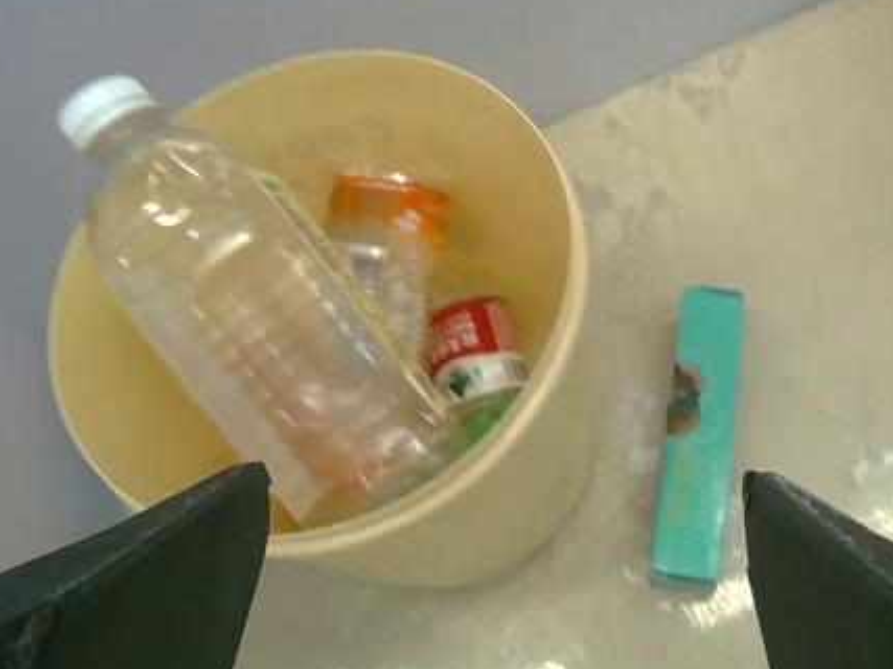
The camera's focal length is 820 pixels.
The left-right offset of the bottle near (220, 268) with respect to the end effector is 0.127 m to the left.
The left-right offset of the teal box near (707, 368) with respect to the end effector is 0.111 m to the right.
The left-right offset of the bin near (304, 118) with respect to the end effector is 0.116 m to the left.
